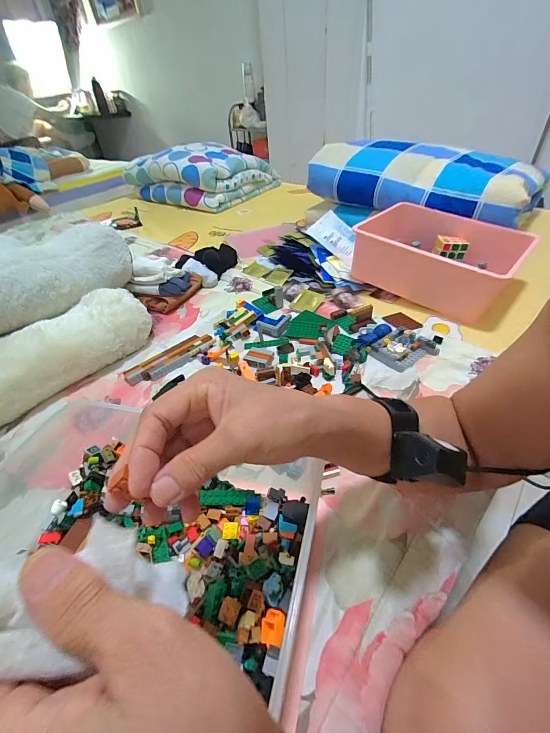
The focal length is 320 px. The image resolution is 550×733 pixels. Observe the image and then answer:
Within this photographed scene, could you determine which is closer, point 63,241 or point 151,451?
point 151,451

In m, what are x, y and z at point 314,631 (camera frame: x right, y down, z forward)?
(0.034, 0.232, 0.283)

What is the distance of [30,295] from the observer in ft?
1.789

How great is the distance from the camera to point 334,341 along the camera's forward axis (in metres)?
0.605

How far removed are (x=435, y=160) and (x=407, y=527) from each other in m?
0.854

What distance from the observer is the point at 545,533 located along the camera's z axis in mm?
350

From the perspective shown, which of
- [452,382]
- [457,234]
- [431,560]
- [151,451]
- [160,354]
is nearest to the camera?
[151,451]

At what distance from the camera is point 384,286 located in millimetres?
708

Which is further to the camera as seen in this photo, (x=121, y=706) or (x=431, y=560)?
(x=431, y=560)

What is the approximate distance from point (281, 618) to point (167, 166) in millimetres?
1463

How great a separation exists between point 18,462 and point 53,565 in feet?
1.410

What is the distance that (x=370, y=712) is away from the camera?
256 millimetres

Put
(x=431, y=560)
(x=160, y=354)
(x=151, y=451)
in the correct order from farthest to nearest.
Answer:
(x=160, y=354) > (x=431, y=560) > (x=151, y=451)

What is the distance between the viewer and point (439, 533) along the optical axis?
0.345 metres

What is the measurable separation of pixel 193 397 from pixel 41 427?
431mm

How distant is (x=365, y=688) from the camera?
0.861ft

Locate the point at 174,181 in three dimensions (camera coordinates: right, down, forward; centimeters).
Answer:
(-40.3, -74.5, 129.8)

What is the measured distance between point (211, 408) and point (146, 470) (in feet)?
0.170

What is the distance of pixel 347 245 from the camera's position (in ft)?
2.564

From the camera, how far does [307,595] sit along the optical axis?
306 millimetres

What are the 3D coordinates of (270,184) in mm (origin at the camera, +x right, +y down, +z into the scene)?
(-21, -802, 1421)

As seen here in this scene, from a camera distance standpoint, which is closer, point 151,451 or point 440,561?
point 151,451

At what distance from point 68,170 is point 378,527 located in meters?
2.662
